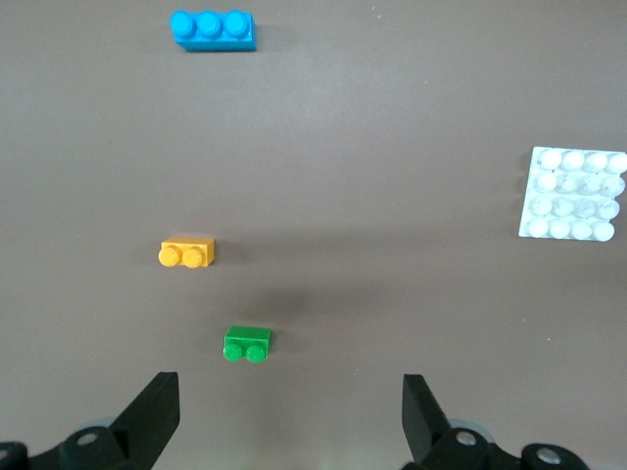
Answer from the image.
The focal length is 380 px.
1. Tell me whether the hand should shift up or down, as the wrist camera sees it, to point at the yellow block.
The answer is up.
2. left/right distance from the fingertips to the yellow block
It comes to 17cm to the left.
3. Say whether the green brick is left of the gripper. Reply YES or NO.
YES
